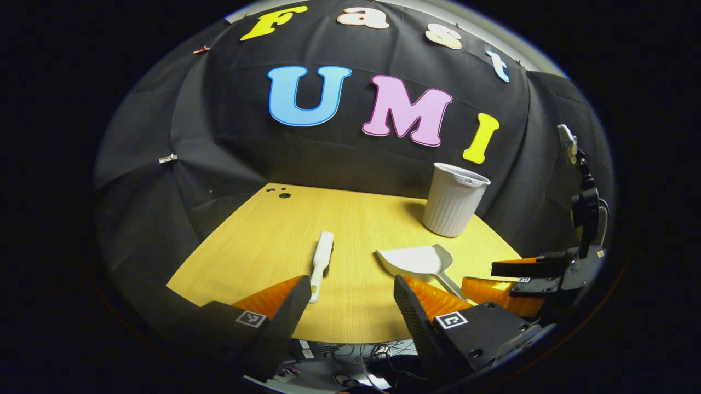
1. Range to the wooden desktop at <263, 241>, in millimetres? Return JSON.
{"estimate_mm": 347}
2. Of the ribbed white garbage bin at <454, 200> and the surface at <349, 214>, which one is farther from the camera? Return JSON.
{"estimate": "surface at <349, 214>"}
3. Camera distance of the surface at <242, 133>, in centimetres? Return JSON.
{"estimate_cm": 53.2}
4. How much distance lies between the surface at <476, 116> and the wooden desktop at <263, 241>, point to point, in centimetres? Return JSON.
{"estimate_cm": 86.5}
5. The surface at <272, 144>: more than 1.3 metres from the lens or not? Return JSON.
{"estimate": false}
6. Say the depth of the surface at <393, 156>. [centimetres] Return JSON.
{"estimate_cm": 60.7}
